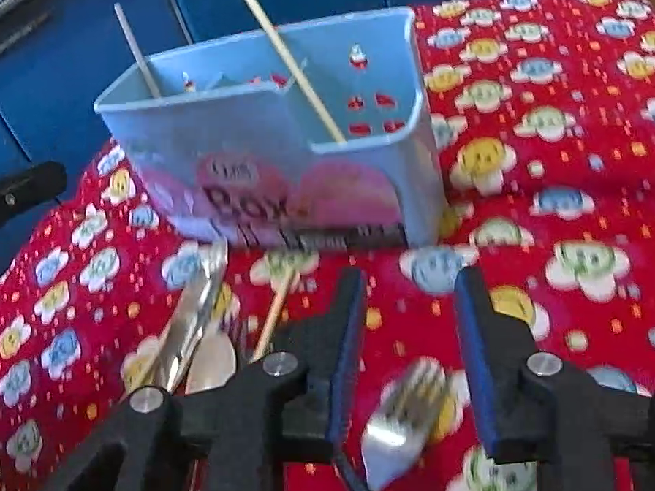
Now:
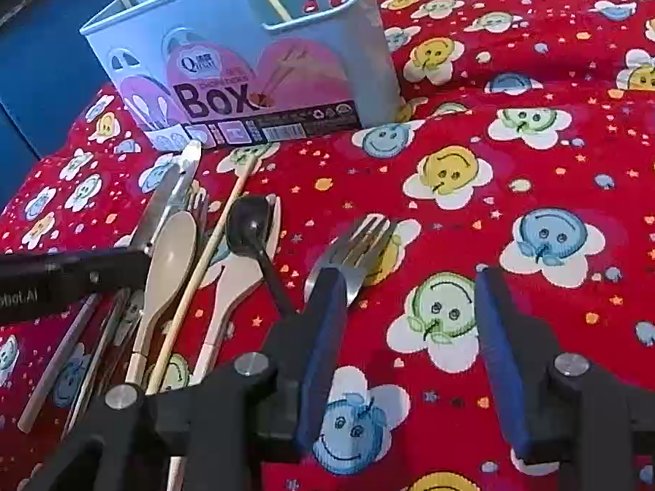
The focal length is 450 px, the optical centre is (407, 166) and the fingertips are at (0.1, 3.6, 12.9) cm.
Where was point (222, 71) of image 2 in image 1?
[259, 182]
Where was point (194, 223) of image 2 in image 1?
[231, 346]
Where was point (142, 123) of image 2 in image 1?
[164, 208]
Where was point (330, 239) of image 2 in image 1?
[383, 386]
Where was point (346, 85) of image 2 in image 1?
[397, 208]
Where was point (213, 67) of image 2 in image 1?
[249, 177]
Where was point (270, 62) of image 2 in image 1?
[314, 181]
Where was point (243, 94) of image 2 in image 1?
[281, 206]
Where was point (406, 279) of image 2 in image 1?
[464, 439]
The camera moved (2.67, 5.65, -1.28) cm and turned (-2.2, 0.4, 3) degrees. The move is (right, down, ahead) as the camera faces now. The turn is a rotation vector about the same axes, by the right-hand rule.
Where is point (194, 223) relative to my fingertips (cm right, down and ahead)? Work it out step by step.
In image 1: (231, 346)
Lens distortion: too large to triangulate
Depth: about 20.8 cm
Right of the camera: about -10.8 cm
Down from the camera: about 2.9 cm
Offset = (right, down, depth) - fingertips = (-10.8, 2.9, 20.8) - (0.1, 3.6, 12.9) = (-10.9, -0.7, 7.9) cm
Between the fingers? no
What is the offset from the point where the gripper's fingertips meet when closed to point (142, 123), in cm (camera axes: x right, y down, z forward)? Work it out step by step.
In image 1: (164, 208)
Lens distortion: too large to triangulate
Depth: about 27.3 cm
Right of the camera: about -18.5 cm
Down from the camera: about -3.1 cm
Offset = (right, down, depth) - fingertips = (-18.5, -3.1, 27.3) - (0.1, 3.6, 12.9) = (-18.6, -6.7, 14.4) cm
Between the fingers? no
